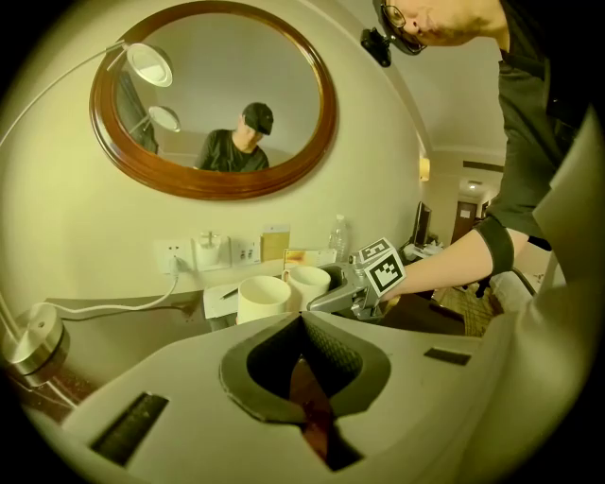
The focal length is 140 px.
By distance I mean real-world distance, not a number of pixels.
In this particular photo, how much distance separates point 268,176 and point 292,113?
24.3cm

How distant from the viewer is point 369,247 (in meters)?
0.272

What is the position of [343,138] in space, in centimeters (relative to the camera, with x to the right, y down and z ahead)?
(19.8, -44.5, 54.1)

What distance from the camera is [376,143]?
709 mm

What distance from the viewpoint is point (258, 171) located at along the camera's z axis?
1.167 feet

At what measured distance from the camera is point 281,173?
15.42 inches

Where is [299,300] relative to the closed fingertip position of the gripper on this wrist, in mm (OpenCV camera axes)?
(-8, 58, 135)

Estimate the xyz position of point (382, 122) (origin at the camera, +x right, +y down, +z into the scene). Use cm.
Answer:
(56.2, -78.4, 71.8)

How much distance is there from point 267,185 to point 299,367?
16.15 inches

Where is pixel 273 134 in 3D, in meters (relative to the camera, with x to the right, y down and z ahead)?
(-0.074, -0.305, 0.360)

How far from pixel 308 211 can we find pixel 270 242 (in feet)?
0.590

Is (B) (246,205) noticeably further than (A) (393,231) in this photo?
No

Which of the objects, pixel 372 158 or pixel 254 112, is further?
pixel 372 158

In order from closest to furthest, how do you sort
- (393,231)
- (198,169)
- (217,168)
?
1. (198,169)
2. (217,168)
3. (393,231)

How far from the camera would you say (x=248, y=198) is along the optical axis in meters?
0.353

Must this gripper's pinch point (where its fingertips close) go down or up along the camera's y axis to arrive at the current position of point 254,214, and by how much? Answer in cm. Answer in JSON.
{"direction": "up", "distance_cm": 12.4}

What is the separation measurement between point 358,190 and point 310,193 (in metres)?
0.328

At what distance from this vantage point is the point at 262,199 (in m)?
0.402

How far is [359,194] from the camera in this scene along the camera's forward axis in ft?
2.252

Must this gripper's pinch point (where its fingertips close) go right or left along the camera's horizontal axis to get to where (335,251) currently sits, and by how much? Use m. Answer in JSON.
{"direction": "right", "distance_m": 0.110}

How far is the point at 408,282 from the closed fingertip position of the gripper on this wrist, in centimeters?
28.4

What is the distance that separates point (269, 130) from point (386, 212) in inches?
37.03

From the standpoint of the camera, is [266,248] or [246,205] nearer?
[246,205]

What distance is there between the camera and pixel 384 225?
3.158 feet

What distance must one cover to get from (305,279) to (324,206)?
0.342m

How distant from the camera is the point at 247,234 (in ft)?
1.296

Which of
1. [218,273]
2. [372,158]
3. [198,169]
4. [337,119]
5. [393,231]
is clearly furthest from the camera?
[393,231]
